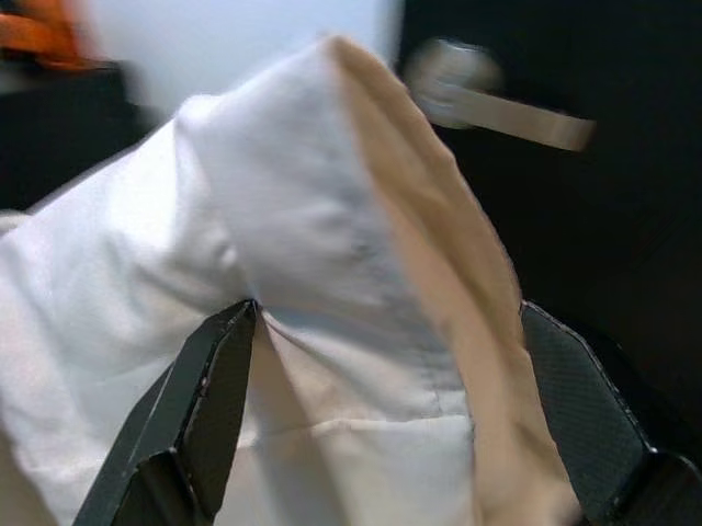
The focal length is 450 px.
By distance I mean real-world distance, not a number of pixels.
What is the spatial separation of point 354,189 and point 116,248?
0.196 feet

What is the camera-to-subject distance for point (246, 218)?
9.3 centimetres

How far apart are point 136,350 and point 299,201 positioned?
5.8 centimetres

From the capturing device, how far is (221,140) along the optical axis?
3.56 inches

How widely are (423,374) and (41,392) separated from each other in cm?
10.7

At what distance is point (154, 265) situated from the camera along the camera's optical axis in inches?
3.89

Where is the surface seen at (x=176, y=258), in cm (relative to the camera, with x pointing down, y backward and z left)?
(0.0, -9.7, 3.8)

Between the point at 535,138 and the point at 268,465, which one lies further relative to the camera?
the point at 535,138

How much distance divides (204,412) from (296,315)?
0.111ft

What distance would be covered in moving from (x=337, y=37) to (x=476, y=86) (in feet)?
1.135

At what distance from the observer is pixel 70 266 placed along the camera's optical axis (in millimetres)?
115

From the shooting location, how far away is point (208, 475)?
7.7 cm

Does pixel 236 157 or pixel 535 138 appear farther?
pixel 535 138

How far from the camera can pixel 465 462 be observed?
10.8cm

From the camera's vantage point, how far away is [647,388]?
76 mm

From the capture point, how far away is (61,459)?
12.7 cm

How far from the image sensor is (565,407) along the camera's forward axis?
0.296ft

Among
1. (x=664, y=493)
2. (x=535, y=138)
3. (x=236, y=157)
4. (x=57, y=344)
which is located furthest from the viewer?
(x=535, y=138)

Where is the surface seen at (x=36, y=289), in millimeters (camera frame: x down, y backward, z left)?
(9, -122, 87)

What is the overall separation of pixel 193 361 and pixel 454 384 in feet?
0.194

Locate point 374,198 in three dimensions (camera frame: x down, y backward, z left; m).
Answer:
(-0.011, -0.086, -0.005)

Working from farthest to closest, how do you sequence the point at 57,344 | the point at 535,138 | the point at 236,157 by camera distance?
1. the point at 535,138
2. the point at 57,344
3. the point at 236,157
